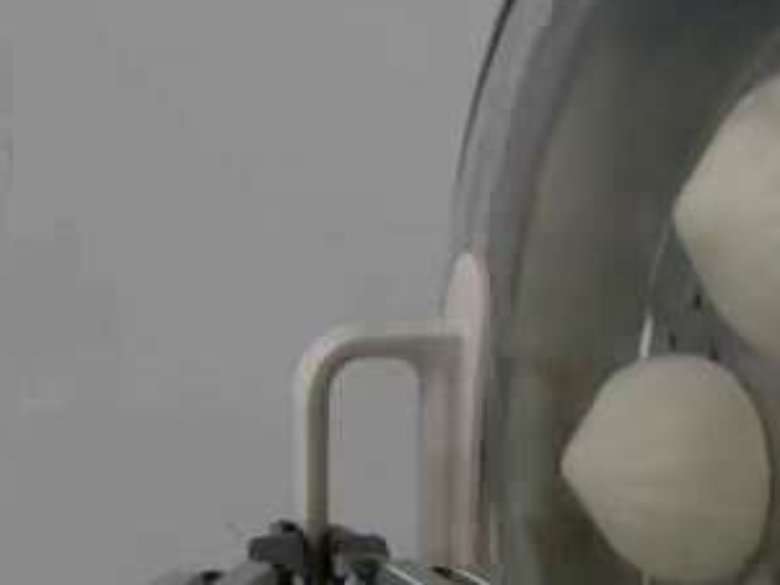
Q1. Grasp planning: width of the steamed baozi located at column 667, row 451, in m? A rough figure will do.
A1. 0.06 m

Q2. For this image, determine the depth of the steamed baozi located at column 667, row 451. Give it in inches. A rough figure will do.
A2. 11 in

